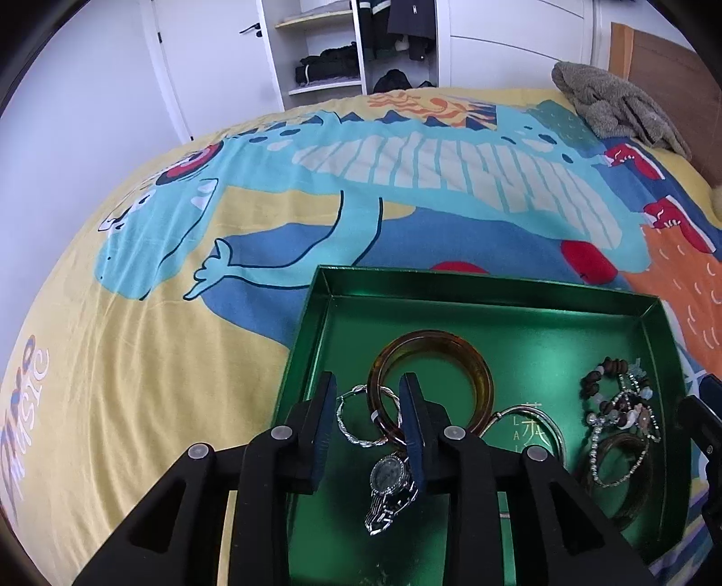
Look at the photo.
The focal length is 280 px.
What's the camera's distance to the spot at column 516, row 460?
=> 6.5 cm.
Give the depth of the spot at column 221, row 143 relative to the camera.
=> 50.1 cm.
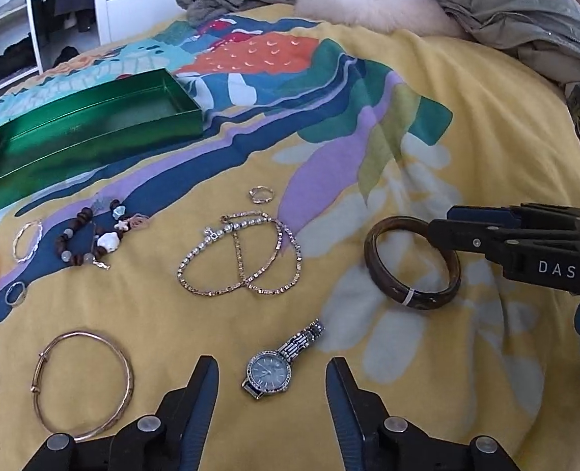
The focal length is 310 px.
What's the camera's distance to the spot at column 373, row 141?
=> 29.5 cm.
Give the depth of the spot at column 415, row 116 relative to the camera.
=> 29.0 cm.
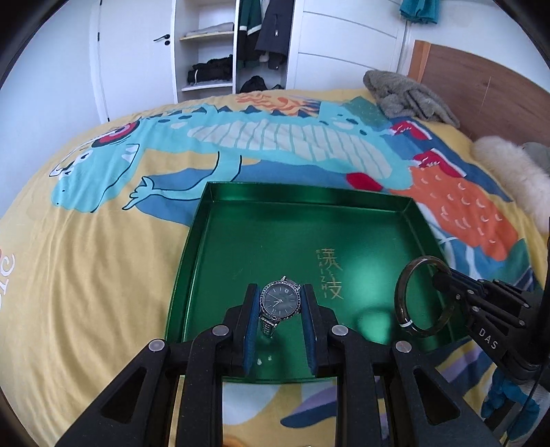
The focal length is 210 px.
What's the camera's distance to the spot at column 309, row 194?
=> 27.3 cm.
Give the depth of the spot at column 294, row 403 relative to the camera.
=> 13.2 cm.
